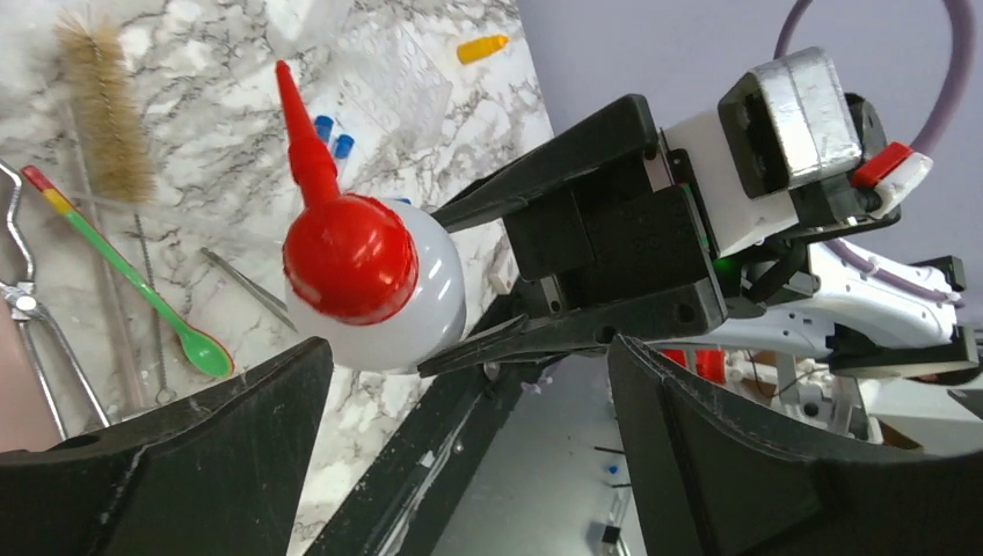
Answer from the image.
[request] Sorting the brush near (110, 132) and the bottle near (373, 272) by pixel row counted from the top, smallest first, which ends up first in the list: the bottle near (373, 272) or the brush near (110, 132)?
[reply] the brush
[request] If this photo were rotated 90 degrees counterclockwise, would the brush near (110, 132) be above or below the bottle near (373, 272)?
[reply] below
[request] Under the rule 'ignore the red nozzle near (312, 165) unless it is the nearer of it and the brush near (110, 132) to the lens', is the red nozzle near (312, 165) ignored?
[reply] no
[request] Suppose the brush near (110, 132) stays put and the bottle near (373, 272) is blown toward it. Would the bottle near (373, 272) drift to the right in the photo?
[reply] no
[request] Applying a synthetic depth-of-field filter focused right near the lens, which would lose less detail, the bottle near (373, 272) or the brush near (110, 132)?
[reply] the bottle
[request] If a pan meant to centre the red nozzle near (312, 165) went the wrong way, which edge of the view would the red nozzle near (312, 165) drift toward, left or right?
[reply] left
